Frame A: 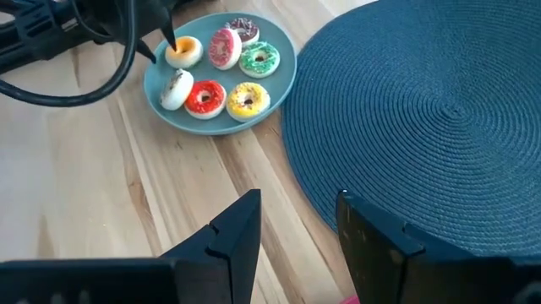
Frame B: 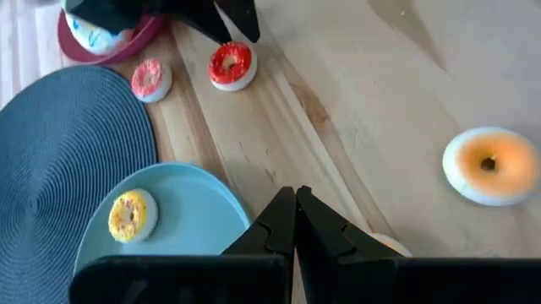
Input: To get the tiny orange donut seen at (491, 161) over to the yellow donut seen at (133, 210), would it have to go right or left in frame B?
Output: left
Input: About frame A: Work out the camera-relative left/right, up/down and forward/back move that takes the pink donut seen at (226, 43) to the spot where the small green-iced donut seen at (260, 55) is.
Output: 40 millimeters to the right, 11 millimeters down, 10 millimeters forward
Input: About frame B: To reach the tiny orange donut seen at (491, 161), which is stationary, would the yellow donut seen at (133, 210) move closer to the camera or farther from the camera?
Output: closer
